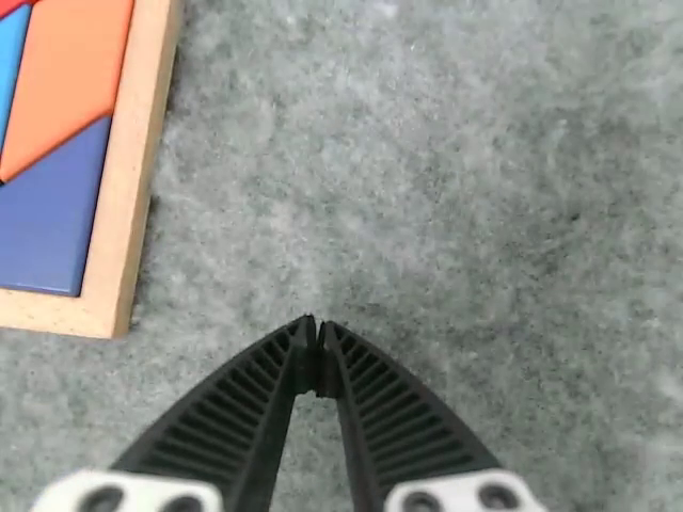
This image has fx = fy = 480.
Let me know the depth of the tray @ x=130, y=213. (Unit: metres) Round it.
The distance between the camera and the tray @ x=130, y=213 comes out to 0.13 meters.
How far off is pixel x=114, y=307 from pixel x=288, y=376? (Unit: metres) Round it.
The Euclidean distance from pixel x=288, y=376 to pixel x=114, y=307 measures 0.05 meters.
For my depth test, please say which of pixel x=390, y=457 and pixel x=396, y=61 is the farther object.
Comparing pixel x=396, y=61 and pixel x=390, y=457, the more distant object is pixel x=396, y=61.
